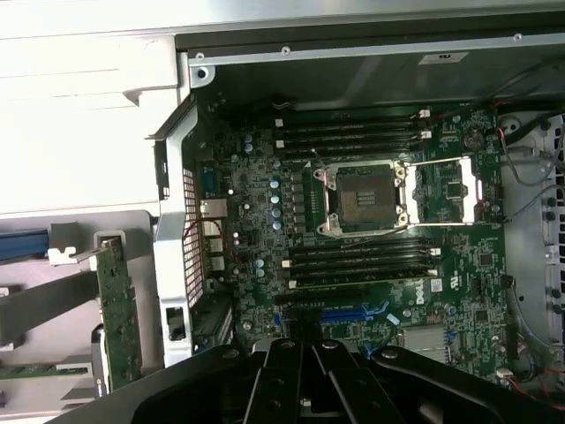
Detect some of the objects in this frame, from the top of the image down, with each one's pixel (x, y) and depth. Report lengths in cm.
1. black cable: [521, 76]; 28.5 cm
2. black cable: [517, 135]; 36.8 cm
3. blue plastic part: [15, 245]; 28.4 cm
4. black memory slot: [335, 262]; 35.1 cm
5. black memory slot: [407, 273]; 35.0 cm
6. green circuit board: [116, 291]; 30.9 cm
7. black memory slot: [350, 293]; 35.2 cm
8. green circuit board: [454, 313]; 35.3 cm

